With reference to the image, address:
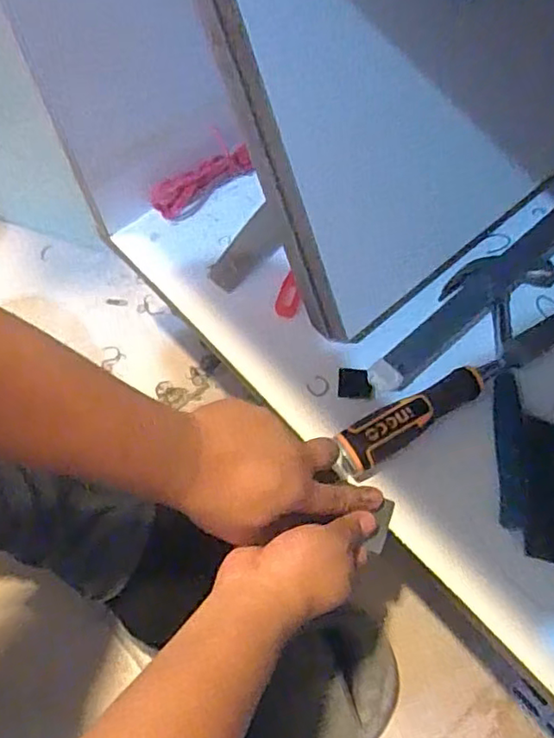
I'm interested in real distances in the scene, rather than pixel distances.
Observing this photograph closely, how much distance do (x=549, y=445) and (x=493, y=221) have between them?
0.733 ft

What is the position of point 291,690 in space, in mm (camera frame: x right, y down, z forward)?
(12, 276, 509)

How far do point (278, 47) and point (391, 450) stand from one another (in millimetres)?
298

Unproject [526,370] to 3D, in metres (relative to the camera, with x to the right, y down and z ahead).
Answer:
(0.208, 0.001, 0.502)

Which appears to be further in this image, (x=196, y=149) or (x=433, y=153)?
(x=196, y=149)

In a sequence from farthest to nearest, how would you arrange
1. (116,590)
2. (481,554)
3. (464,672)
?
(464,672)
(116,590)
(481,554)

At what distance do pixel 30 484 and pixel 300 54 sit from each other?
14.68 inches

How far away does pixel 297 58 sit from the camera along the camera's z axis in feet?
1.422

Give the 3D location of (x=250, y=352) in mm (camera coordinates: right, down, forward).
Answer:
(-23, -14, 545)

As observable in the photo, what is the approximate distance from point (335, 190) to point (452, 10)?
0.152 meters

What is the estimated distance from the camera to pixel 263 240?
575 millimetres

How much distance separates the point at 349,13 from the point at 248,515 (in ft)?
1.101

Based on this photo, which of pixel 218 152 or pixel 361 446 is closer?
pixel 361 446

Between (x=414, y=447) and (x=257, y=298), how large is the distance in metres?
0.196

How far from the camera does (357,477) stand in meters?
0.481

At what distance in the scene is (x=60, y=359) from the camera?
0.336 m

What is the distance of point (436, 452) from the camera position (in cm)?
48.8

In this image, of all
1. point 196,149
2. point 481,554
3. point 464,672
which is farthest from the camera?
point 196,149

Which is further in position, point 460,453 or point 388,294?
point 388,294

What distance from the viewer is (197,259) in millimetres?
585

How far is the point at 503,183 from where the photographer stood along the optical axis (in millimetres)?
579

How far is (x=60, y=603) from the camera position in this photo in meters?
0.601

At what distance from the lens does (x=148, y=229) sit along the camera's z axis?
600mm
